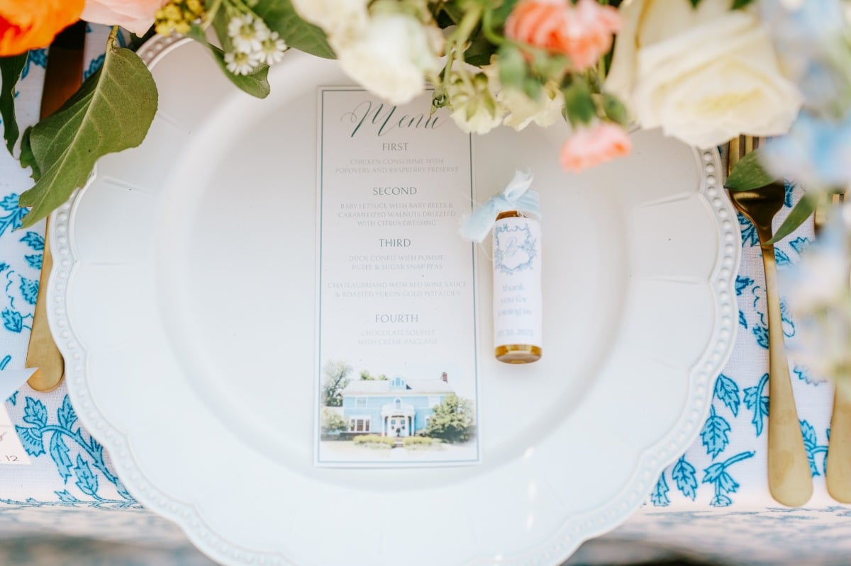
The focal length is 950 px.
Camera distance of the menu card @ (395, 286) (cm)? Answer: Somewhere near 48.3 cm.
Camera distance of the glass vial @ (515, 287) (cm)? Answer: Somewhere near 46.3 cm.
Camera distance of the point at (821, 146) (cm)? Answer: Somewhere near 32.1 cm.
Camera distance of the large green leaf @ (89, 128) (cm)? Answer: Somewhere near 44.6 cm.
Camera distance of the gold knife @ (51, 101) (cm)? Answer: Somewhere near 48.8 cm.
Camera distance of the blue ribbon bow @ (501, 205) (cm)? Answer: Somewhere near 46.7 cm.
